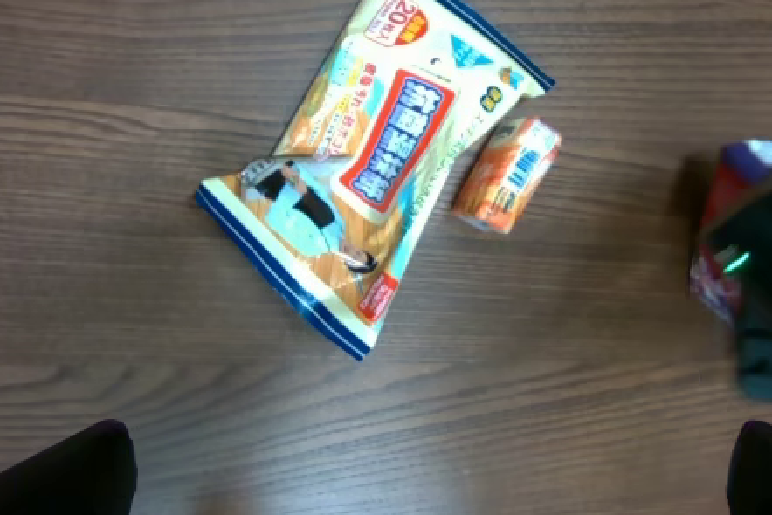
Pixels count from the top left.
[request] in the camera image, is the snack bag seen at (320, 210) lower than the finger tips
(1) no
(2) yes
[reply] 1
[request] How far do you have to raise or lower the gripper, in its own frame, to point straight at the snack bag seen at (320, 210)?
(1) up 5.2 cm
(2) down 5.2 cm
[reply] 2
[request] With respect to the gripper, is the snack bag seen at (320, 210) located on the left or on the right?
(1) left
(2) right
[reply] 1
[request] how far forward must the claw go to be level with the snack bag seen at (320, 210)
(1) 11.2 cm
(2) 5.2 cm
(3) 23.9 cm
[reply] 3
